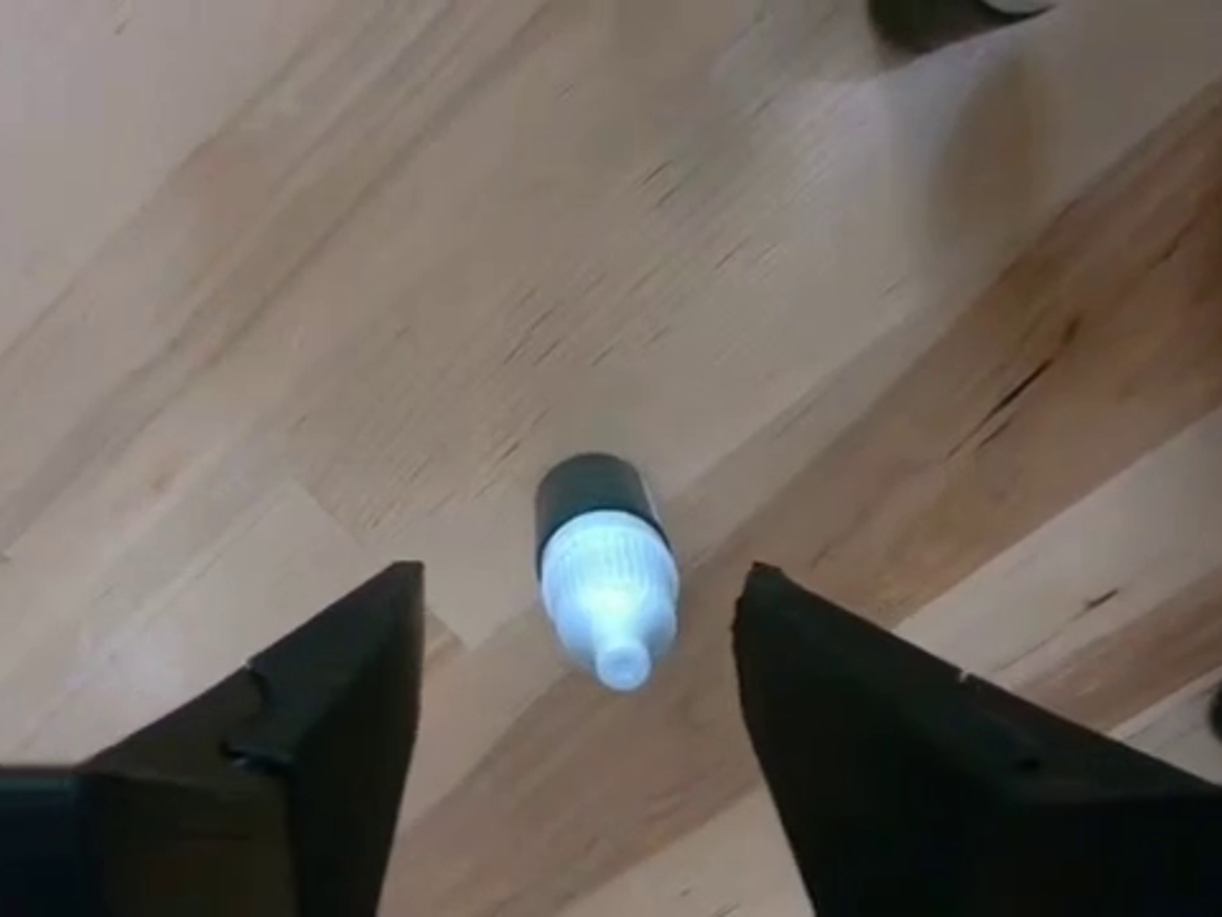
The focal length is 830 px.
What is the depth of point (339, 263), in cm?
12.0
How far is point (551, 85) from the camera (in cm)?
11.3
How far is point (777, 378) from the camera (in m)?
0.13
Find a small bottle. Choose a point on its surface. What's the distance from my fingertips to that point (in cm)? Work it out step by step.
Where the fingertips would meet: pixel (594, 609), depth ≈ 11.0 cm
Small bottle: pixel (609, 584), depth ≈ 9.6 cm
Forward = object depth − fingertip depth = 9.6 − 11.0 = -1.4 cm
Right of the fingertips ≈ 0.1 cm
Down from the fingertips ≈ -0.5 cm
Total distance = √(forward² + right² + down²) = √((-1.4)² + 0.1² + (-0.5)²) = 1.5 cm
